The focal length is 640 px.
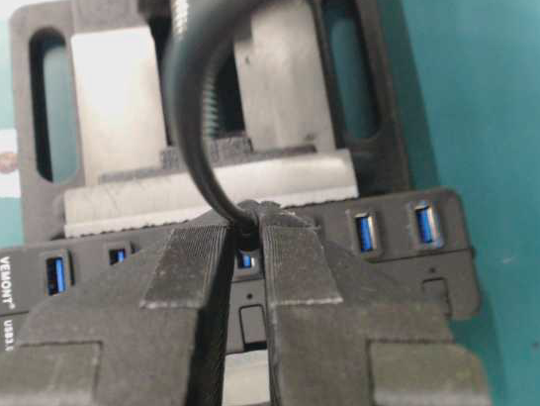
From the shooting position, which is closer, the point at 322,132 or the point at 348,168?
the point at 348,168

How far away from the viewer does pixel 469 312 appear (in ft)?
0.704

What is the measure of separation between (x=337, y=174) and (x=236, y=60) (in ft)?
0.224

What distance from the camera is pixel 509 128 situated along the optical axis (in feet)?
0.934

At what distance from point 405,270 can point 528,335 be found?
8.6cm

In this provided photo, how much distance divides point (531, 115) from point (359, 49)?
8.2 cm

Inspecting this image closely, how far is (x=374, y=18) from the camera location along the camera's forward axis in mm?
283

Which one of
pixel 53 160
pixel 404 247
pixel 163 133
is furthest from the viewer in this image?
pixel 53 160

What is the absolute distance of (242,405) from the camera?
20.7cm

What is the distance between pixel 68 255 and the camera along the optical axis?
21.3 cm

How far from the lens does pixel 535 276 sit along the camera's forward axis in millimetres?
272

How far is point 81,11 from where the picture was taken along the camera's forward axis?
0.262 m

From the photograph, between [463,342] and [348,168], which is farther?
[463,342]

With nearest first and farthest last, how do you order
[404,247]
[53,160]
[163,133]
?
[404,247], [163,133], [53,160]

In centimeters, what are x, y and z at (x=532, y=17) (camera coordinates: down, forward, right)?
(-8.5, 29.5, 12.0)

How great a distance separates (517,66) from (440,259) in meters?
0.121

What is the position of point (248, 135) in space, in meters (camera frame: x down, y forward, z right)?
(-0.026, 0.250, -0.008)

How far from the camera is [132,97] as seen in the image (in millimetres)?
250

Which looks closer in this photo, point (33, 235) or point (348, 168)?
point (348, 168)

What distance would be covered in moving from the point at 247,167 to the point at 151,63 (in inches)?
2.58

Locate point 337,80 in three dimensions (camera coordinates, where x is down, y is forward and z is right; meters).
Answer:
(-0.055, 0.288, 0.030)

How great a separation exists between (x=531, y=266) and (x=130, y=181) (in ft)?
0.560

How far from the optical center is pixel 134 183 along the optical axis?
0.723 feet
